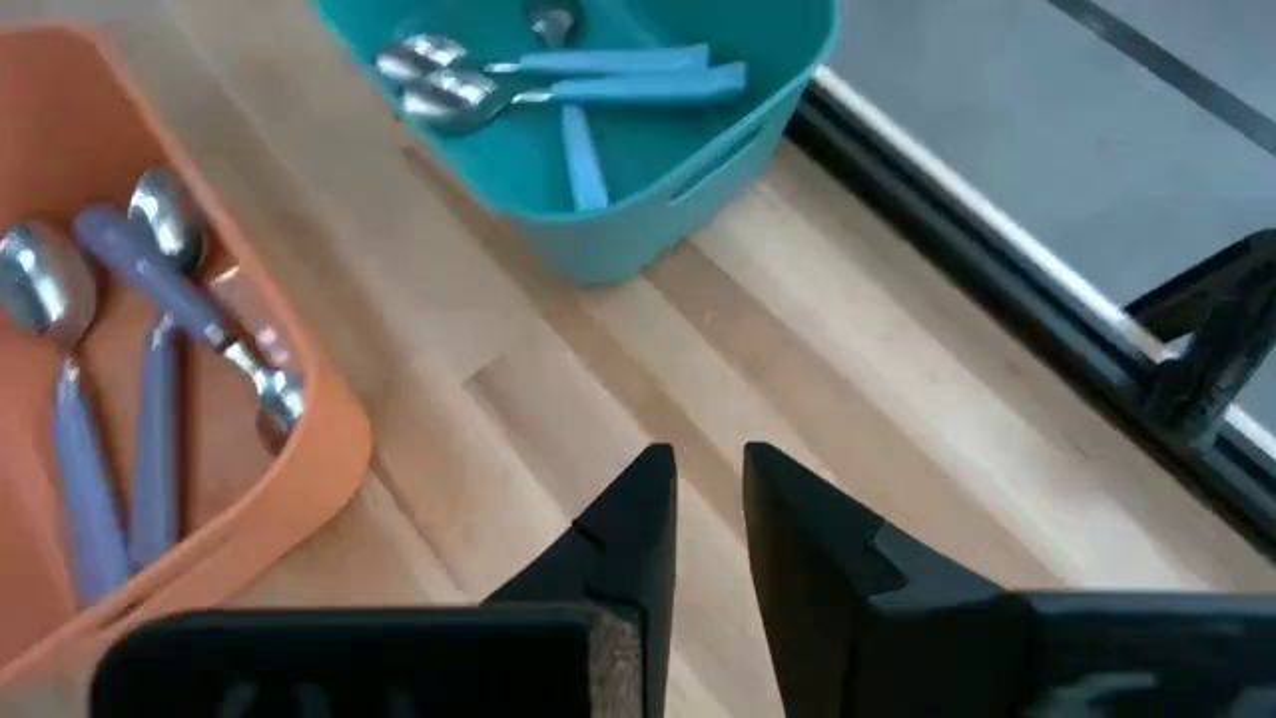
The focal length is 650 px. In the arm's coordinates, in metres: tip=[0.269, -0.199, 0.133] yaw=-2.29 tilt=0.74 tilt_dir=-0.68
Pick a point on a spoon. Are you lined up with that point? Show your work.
Spoon: at (46, 278)
Going straight down, the gripper lands at: (692, 553)
Gap right in the picture: about -0.259 m
Gap up in the picture: about 0.102 m
Picture right, in the arm's axes = (cos(yaw), sin(yaw)) = (cos(-2.29), sin(-2.29)) = (-0.659, -0.752)
Picture up, in the arm's axes = (-sin(yaw), cos(yaw)) = (0.752, -0.659)
Move = gap right * picture right + gap up * picture up = -0.259 * (-0.659, -0.752) + 0.102 * (0.752, -0.659) = (0.247, 0.128) m
New position = tip + move = (0.269, -0.199) + (0.247, 0.128) = (0.516, -0.071) m
Length of the move = sqrt(0.247^2 + 0.128^2) = 0.278 m
Lined up (within 0.02 m)? 0.278 >= 0.02, so no
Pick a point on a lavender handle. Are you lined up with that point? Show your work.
Lavender handle: at (112, 238)
Going straight down, the gripper lands at: (692, 553)
Gap right in the picture: about -0.239 m
Gap up in the picture: about 0.121 m
Picture right, in the arm's axes = (cos(yaw), sin(yaw)) = (cos(-2.29), sin(-2.29)) = (-0.659, -0.752)
Picture up, in the arm's axes = (-sin(yaw), cos(yaw)) = (0.752, -0.659)
Move = gap right * picture right + gap up * picture up = -0.239 * (-0.659, -0.752) + 0.121 * (0.752, -0.659) = (0.248, 0.100) m
New position = tip + move = (0.269, -0.199) + (0.248, 0.100) = (0.517, -0.099) m
Length of the move = sqrt(0.248^2 + 0.100^2) = 0.267 m
Lined up (within 0.02 m)? 0.267 >= 0.02, so no
